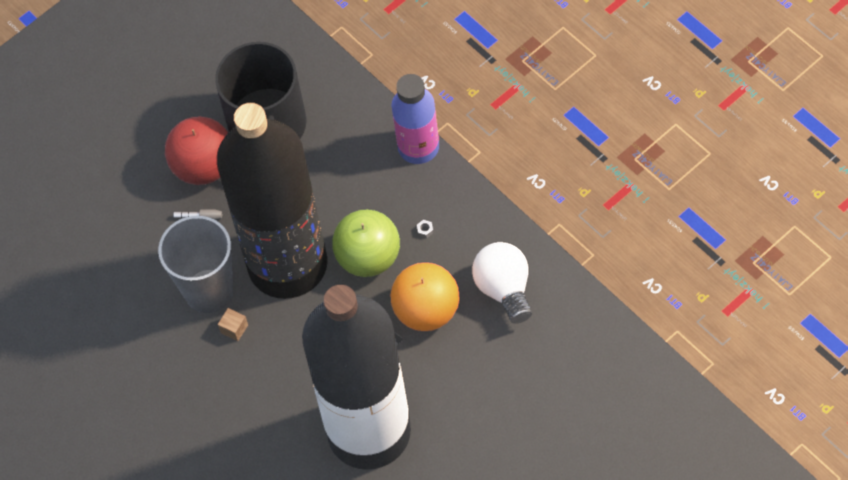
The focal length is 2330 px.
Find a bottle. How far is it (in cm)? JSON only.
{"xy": [272, 204], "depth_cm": 232.0}
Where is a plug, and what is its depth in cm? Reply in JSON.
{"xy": [205, 213], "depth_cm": 254.7}
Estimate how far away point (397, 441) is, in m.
2.38
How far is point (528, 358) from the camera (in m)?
2.45
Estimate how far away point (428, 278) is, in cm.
243.1
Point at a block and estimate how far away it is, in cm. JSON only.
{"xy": [233, 324], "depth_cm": 247.1}
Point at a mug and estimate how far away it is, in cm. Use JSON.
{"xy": [261, 84], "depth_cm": 261.5}
